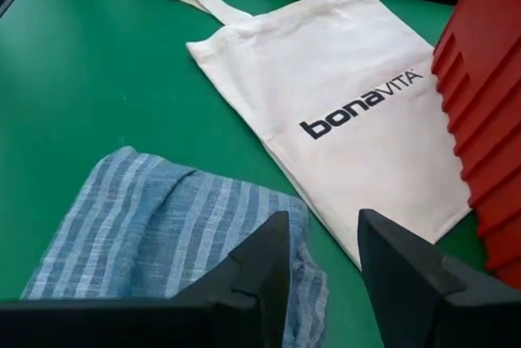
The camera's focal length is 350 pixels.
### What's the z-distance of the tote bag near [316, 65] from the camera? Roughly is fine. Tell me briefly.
Roughly 422 mm.

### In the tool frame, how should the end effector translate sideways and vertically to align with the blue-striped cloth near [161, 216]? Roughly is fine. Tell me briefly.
You'd move 105 mm left and 64 mm down.

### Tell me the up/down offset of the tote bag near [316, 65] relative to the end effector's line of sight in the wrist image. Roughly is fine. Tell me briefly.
The tote bag near [316, 65] is 31 mm up.

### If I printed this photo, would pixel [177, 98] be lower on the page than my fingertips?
No.

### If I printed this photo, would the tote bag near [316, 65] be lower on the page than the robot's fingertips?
No.

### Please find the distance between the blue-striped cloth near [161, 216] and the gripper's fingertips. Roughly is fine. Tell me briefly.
182 mm, roughly.

